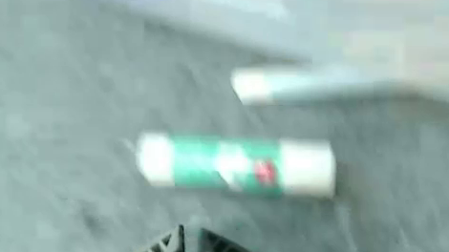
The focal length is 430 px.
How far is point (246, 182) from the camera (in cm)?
18.2
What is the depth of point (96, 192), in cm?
20.8
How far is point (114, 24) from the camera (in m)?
0.25
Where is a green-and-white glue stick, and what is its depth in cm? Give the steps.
Pixel: (238, 164)
Edges: (235, 190), (237, 139)
Size in the image = √((237 − 235)² + (190 − 139)²) = 51 px
Real size ≈ 2.3 cm
Distance from the camera = focal length × real size ÷ size in the image = 430 × 2.3 ÷ 51 = 19.4 cm
